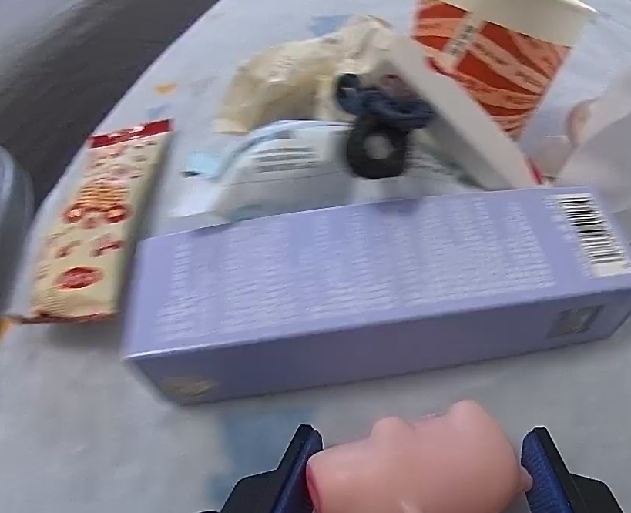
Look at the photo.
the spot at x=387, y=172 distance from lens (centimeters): 13.1
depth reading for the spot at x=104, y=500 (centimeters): 12.4
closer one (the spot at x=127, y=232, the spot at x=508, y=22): spot at x=508, y=22
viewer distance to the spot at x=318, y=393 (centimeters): 13.9
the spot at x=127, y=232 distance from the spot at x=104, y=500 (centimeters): 10.0
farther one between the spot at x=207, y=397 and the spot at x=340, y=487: spot at x=207, y=397
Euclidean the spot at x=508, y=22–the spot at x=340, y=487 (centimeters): 15.2
